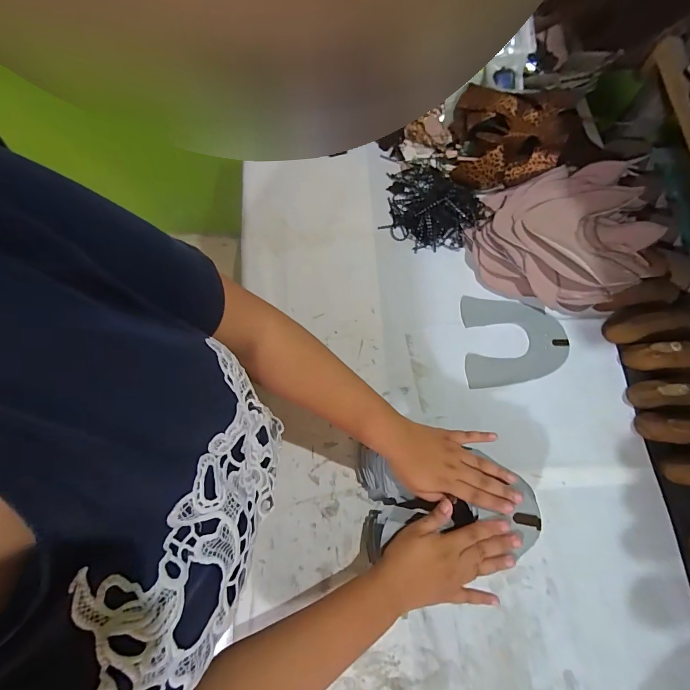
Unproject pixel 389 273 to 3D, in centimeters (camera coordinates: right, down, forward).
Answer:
(7.4, -11.9, 57.5)

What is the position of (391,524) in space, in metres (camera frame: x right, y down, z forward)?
(0.055, 0.213, 0.409)

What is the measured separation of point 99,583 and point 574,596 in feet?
1.743

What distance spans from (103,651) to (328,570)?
13.15 inches

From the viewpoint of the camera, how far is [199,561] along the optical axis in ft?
0.677

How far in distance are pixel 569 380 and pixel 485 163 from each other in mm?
383

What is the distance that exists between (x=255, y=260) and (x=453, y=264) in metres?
0.328

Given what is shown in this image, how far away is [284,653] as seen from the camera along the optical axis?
0.307 meters

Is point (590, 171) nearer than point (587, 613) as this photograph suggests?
No

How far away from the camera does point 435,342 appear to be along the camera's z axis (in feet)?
1.761

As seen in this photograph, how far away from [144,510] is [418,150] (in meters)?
0.697

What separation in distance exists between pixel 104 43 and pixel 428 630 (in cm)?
109.3

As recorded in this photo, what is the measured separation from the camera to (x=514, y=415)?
0.506 meters

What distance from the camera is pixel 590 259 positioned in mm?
532

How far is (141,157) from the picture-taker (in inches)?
33.96

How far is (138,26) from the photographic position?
59.6 cm

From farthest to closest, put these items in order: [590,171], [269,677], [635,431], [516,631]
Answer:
[590,171] → [635,431] → [516,631] → [269,677]

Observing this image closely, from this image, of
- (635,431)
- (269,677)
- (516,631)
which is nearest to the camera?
(269,677)

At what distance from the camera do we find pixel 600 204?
0.555 metres

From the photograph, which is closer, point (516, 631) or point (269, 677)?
point (269, 677)

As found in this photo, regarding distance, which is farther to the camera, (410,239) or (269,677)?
(410,239)

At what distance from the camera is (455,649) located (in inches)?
16.50

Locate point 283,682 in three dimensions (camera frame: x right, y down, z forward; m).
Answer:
(-0.052, 0.289, 0.295)
